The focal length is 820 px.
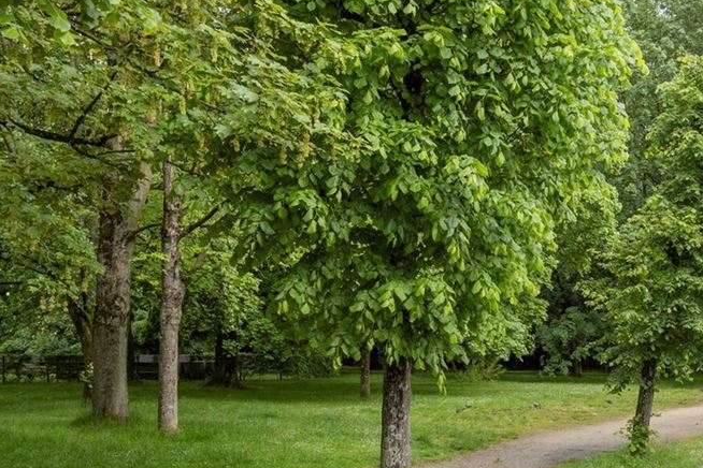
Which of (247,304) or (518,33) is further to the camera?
(247,304)

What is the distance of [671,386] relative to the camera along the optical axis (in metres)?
34.6

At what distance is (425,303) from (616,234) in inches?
327

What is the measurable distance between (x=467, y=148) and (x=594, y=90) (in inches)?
72.9

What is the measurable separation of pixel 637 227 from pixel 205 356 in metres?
25.5

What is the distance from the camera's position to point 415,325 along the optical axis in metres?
9.44

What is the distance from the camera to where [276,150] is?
9097 mm

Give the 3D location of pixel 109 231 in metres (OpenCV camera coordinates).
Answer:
(-4.75, 0.06, 17.67)

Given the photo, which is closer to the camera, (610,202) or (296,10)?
(296,10)

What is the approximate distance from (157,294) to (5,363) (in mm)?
16783

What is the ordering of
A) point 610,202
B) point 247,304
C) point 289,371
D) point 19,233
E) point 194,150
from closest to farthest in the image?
point 194,150
point 19,233
point 610,202
point 247,304
point 289,371

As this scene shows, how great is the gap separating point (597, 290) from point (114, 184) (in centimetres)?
930

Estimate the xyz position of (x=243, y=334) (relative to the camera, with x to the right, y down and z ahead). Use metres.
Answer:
(-3.54, 3.50, 28.49)

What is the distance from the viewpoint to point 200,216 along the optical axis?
18942 mm

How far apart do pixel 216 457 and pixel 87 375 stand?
13.0m

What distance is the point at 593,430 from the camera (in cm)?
1978

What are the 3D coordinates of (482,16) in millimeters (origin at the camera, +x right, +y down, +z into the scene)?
(1414, -2240, 8911)

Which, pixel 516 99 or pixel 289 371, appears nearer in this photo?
pixel 516 99

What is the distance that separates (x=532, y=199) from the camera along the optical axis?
9.63 meters

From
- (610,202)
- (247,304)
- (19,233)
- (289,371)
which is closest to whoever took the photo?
(19,233)

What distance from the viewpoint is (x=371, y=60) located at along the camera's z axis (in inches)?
356

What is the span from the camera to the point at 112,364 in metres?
17.6

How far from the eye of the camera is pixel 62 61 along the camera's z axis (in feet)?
37.7
